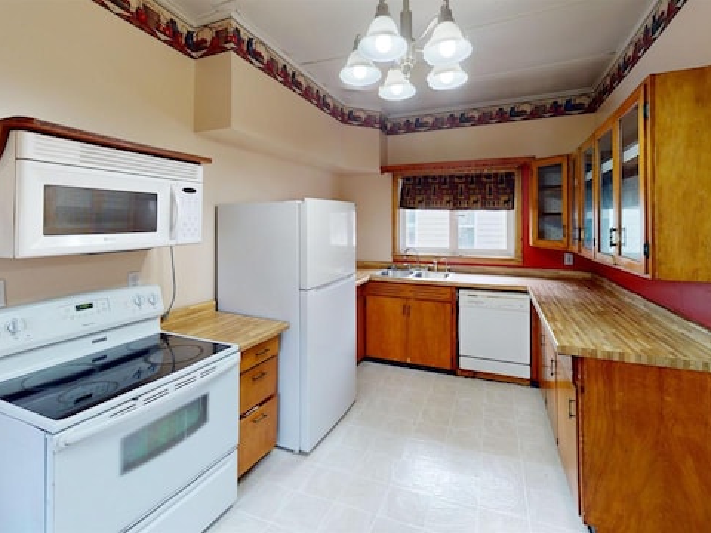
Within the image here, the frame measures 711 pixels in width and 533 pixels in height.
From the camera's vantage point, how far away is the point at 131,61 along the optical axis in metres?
1.98

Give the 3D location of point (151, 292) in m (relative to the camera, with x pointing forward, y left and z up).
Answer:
(1.98, 1.07, -0.14)

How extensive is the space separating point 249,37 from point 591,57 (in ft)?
8.07

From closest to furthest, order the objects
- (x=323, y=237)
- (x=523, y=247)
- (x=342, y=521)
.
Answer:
(x=342, y=521) < (x=323, y=237) < (x=523, y=247)

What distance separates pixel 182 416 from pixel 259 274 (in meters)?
1.05

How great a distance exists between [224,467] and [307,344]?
79cm

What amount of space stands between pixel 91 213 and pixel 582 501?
2385mm

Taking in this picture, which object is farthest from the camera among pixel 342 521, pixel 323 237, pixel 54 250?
pixel 323 237

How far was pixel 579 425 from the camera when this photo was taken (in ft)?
5.32

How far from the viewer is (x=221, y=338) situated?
2023mm

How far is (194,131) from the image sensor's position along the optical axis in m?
2.35

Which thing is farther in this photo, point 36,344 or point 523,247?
point 523,247

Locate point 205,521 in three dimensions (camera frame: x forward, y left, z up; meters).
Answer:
(1.69, 0.68, -1.16)

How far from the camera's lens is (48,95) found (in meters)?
1.65

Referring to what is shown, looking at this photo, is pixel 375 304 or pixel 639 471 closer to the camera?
pixel 639 471

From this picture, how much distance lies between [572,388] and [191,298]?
2.22 metres

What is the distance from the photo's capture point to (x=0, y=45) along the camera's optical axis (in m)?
1.49

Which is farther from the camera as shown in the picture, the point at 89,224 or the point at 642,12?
the point at 642,12

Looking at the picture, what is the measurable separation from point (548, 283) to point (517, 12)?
2.19 metres

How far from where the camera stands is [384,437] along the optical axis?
8.29 feet

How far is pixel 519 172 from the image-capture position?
146 inches

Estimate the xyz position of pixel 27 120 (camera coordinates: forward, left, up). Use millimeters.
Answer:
(1195, 1038, 463)

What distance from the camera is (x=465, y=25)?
232 cm
